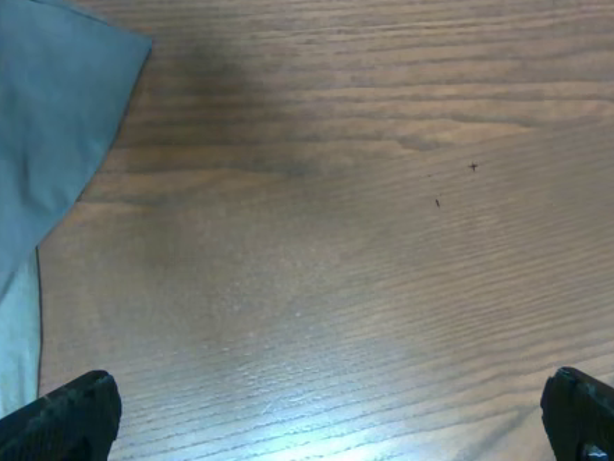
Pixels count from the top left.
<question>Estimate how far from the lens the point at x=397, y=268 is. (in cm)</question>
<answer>28.6 cm</answer>
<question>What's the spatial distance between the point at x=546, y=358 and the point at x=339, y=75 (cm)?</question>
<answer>23.4 cm</answer>
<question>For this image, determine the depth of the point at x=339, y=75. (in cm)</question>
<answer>30.0 cm</answer>
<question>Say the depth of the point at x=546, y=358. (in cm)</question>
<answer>29.2 cm</answer>
